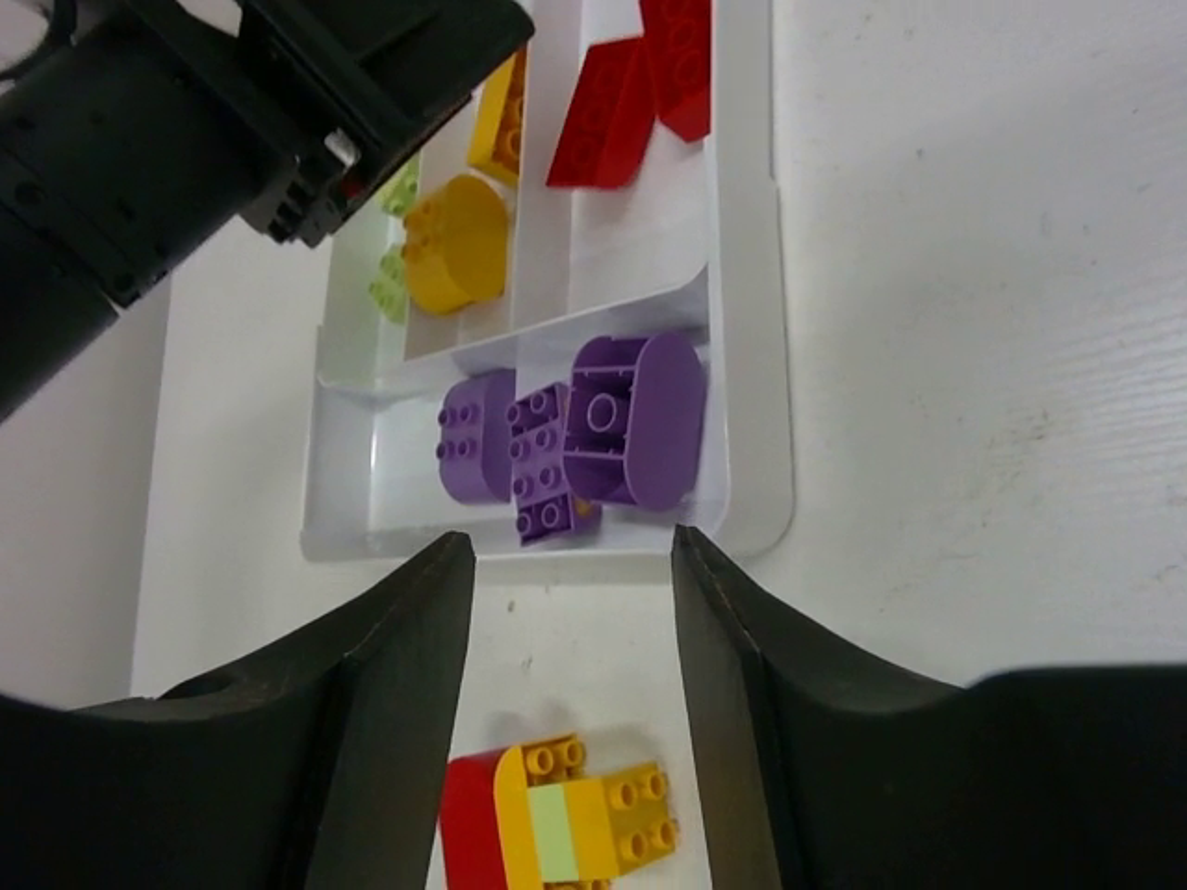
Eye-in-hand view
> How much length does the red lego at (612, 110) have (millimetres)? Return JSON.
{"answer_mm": 61}
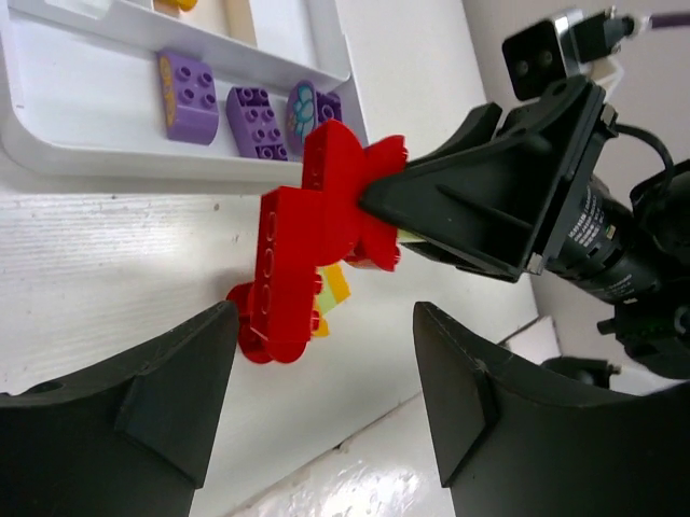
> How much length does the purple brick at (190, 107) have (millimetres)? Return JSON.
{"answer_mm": 58}
